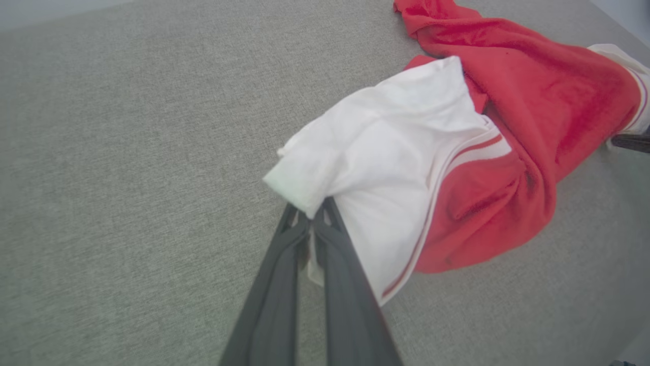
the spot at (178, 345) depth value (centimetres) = 13.1
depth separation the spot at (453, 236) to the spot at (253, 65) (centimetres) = 8.0
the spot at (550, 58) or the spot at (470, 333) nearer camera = spot at (470, 333)
